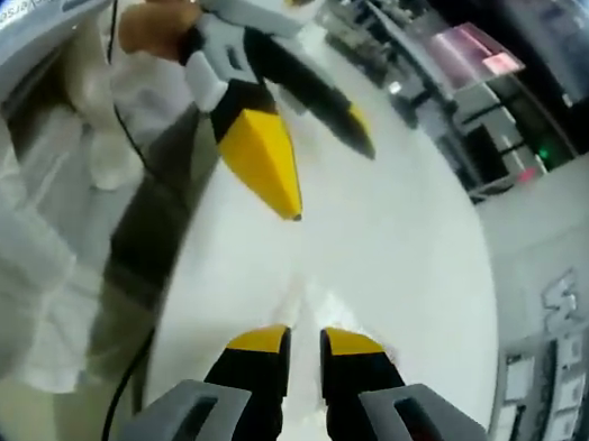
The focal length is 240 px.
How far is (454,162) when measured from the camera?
2.11m

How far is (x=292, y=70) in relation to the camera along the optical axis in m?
0.15

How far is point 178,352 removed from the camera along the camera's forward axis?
0.318ft

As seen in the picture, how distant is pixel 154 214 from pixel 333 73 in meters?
0.36

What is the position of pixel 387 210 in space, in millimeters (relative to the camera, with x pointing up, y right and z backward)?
(12, 109, -266)

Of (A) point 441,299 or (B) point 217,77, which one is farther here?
(A) point 441,299

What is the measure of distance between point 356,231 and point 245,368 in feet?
0.55

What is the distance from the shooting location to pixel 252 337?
0.296ft

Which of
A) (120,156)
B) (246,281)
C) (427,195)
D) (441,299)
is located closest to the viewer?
(246,281)

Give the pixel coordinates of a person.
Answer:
[47,220]

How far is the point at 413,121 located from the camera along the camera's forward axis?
483 mm

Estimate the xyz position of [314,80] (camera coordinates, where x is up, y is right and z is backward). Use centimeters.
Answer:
(10.5, 1.4, -15.5)

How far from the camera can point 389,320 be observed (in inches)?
8.09

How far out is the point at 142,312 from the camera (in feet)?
0.83

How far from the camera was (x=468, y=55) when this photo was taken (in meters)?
0.40

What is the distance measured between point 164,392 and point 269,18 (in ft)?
0.74

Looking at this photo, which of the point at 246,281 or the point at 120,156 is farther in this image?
the point at 120,156

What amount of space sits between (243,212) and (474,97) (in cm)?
467.8
